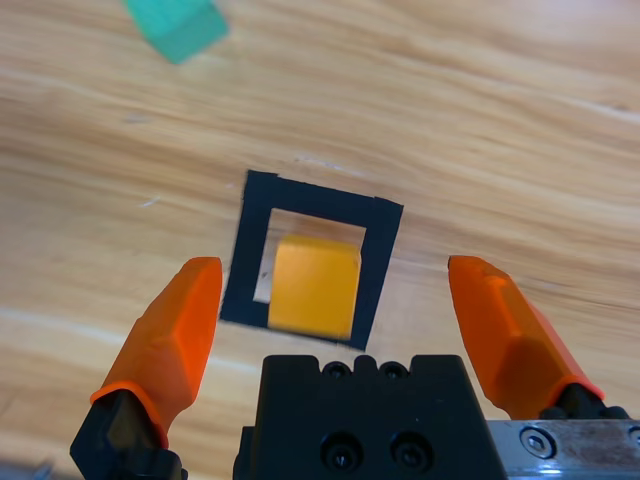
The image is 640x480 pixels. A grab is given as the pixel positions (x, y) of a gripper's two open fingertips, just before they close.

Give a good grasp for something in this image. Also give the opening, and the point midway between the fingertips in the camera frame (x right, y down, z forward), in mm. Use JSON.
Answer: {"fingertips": [[258, 268], [373, 283]], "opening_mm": 62, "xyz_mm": [-2, 14, 208]}

